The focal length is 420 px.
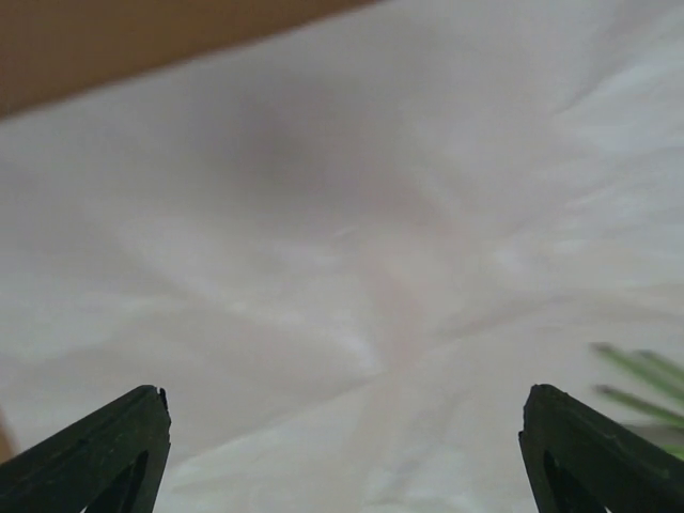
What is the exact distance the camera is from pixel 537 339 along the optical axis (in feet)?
0.739

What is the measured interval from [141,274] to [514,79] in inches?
9.10

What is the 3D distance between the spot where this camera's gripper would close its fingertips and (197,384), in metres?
0.130

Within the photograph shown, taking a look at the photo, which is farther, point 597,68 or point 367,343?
point 597,68

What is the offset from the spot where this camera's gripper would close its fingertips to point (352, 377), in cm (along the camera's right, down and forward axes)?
(0.6, 2.6, 11.7)

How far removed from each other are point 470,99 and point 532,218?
76 millimetres

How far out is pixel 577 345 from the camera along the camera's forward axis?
22.8 cm

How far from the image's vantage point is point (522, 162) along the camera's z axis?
238 mm

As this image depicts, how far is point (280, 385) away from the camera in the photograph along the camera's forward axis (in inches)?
8.17

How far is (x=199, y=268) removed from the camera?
20.9 cm

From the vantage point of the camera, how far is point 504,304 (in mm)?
229

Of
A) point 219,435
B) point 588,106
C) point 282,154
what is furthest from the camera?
point 588,106

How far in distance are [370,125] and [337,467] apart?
180 mm

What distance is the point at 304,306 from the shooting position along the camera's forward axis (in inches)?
8.29

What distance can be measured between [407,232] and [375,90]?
0.264ft

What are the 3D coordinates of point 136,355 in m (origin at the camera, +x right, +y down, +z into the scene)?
(-0.096, 0.047, 0.198)

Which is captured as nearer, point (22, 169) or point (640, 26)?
point (22, 169)

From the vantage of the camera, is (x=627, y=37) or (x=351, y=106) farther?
(x=627, y=37)

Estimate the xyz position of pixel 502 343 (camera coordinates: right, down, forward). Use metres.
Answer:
(0.089, 0.046, 0.225)

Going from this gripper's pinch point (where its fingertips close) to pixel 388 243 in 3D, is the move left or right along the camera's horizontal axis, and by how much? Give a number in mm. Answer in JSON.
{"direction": "right", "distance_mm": 25}

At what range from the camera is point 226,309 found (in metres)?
0.207

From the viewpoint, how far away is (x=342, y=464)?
21.0 centimetres

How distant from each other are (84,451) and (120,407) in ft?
0.043

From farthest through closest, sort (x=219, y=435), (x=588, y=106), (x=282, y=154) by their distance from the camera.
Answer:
(x=588, y=106) > (x=282, y=154) > (x=219, y=435)

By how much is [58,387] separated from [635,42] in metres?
0.371

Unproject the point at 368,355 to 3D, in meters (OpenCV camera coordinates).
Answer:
(0.015, 0.050, 0.213)

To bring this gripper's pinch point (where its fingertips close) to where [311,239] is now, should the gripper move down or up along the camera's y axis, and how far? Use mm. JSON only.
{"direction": "up", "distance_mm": 44}
